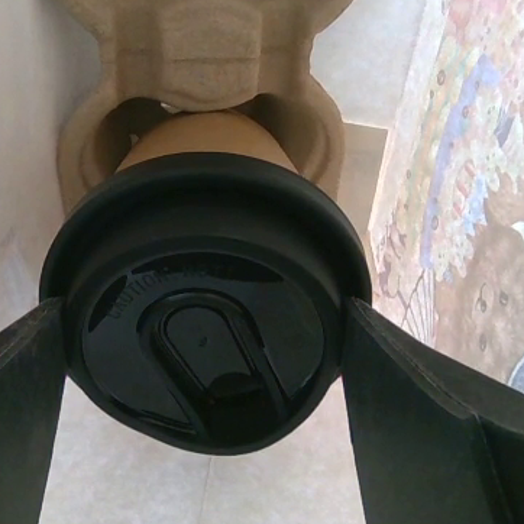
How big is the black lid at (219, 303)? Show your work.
Real size ≈ 7.5 cm
Edges: (61, 231), (339, 358)
Size in the image = sqrt((339 - 61)^2 + (358 - 231)^2) = 306 px
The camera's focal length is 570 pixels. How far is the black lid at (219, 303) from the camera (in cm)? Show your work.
Depth = focal length * real size / size in the image = 570 * 7.5 / 306 = 14.0 cm
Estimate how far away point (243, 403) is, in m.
0.148
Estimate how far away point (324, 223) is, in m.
0.136
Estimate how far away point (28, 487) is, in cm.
11.3
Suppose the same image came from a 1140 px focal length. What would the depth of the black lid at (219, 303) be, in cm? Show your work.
Depth = focal length * real size / size in the image = 1140 * 7.5 / 306 = 27.9 cm
